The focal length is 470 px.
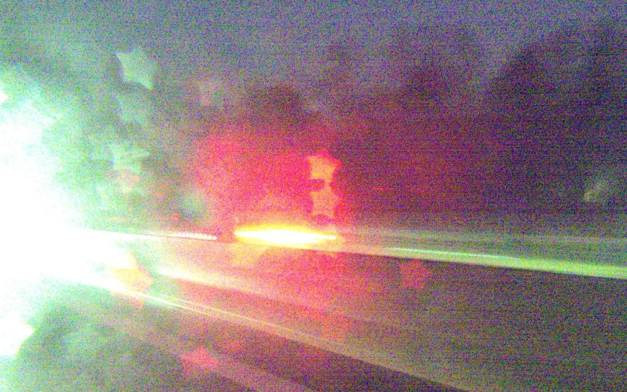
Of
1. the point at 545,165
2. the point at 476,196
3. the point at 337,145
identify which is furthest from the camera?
the point at 337,145

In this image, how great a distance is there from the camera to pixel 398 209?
36255 mm

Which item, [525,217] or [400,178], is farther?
[400,178]

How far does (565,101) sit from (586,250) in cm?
1255

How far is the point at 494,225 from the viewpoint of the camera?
1101 inches

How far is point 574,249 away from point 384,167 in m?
26.3

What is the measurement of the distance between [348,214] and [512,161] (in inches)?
506

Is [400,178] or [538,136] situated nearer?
[538,136]

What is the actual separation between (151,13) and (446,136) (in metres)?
47.2

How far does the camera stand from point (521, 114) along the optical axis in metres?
34.9

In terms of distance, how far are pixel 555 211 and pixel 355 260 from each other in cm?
2049

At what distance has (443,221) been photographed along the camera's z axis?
3066 cm

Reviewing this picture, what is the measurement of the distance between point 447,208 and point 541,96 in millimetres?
11197

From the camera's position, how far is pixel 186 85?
1.70 m

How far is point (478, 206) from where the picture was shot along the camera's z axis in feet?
104

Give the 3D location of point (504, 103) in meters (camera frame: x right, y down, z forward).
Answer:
(15.60, -7.31, 36.95)

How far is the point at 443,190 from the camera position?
34990 mm

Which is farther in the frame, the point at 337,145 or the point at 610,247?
the point at 337,145

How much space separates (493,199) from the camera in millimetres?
31271

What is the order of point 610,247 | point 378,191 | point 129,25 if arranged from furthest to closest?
point 378,191 > point 610,247 > point 129,25

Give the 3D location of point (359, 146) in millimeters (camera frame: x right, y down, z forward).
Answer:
(5114, -5124, 49788)

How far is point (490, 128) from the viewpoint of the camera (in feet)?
119

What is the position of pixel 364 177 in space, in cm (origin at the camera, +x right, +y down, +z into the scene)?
(486, -167, 4340)
